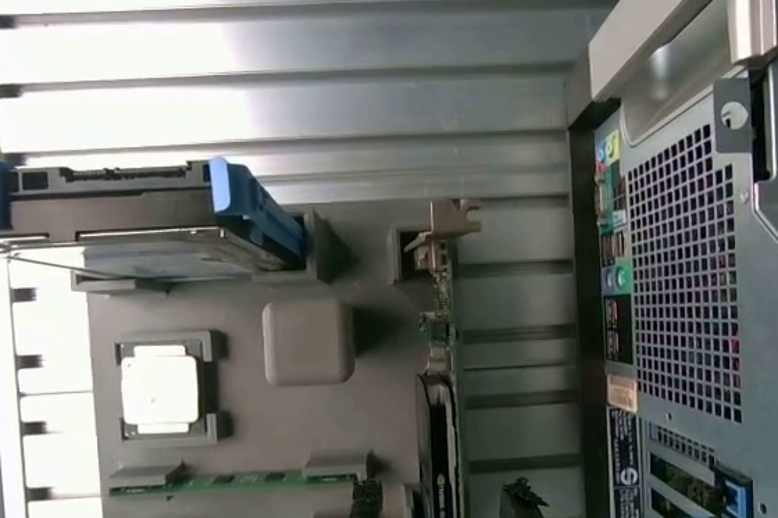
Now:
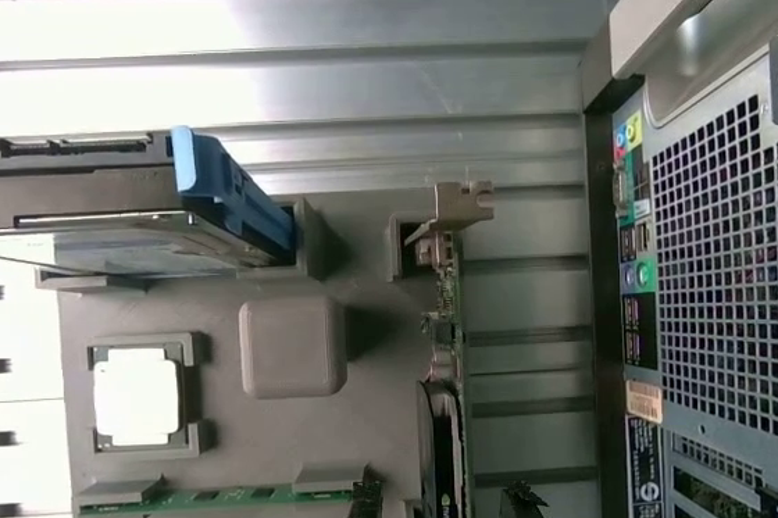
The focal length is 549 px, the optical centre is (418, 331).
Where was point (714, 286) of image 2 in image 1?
[678, 289]
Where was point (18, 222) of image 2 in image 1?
[79, 237]
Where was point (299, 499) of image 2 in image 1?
[308, 482]
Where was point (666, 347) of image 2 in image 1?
[639, 344]
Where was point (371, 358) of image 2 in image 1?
[375, 354]
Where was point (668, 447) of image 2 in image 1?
[646, 436]
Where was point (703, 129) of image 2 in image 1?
[669, 150]
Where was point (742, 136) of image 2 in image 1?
[698, 159]
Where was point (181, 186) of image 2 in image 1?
[217, 207]
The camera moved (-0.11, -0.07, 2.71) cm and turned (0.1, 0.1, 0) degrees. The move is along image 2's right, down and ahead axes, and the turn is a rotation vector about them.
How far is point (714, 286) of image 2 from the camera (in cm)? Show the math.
In image 1: (678, 289)
Lens distortion: small
With the camera's turn undone = (678, 289) rotated by (-0.1, -0.1, 0) degrees = (677, 290)
Parallax in x = 677 - 714 = -37 px
Pixels from centre = 677 - 418 = 259 px
Depth = (focal length × move right - pixels from centre × move ahead) / parallax = (549 × (-0.11) - 259 × 2.71) / (-37) = (-60.39 - 701.89) / (-37) = -762.28 / (-37) = 20.6 cm
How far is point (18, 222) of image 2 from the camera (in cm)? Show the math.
In image 1: (79, 237)
Lens distortion: small
With the camera's turn undone = (79, 237) rotated by (-0.1, -0.1, 0) degrees = (78, 238)
Parallax in x = 78 - 18 = 60 px
Pixels from centre = 78 - 418 = -340 px
Depth = (focal length × move right - pixels from centre × move ahead) / parallax = (549 × (-0.11) - (-340) × 2.71) / 60 = (-60.39 - (-921.4)) / 60 = 861.01 / 60 = 14.4 cm
